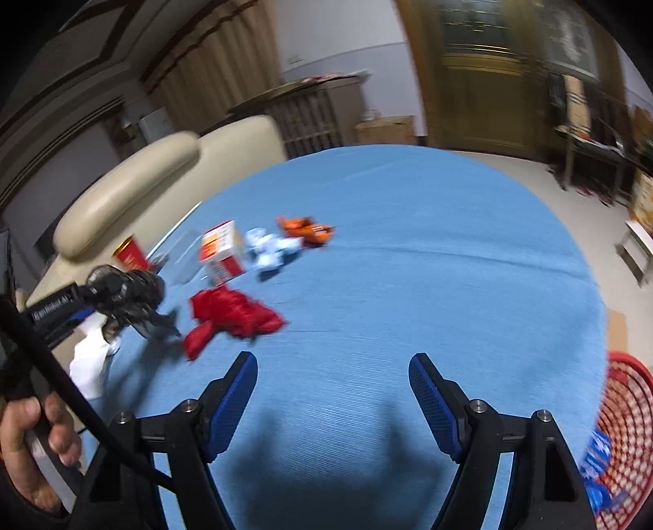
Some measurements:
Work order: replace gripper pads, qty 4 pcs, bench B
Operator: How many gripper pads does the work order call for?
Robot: It calls for 4 pcs.
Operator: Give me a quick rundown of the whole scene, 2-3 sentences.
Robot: A round table with a blue cover fills most of the view, with crumpled wrappers and a small carton towards its left side. Black gripper jaws with blue pads reach in from the bottom, and a hand holds another black device at the left. A cream padded seat, a wooden door and a chair are in the background.
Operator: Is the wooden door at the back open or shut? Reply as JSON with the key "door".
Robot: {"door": "shut"}
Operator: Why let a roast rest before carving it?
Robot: Resting lets the juices settle so less runs out when you cut it.
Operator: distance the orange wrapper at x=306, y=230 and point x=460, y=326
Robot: 20 centimetres
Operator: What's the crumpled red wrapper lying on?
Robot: It's lying on the blue-covered table.
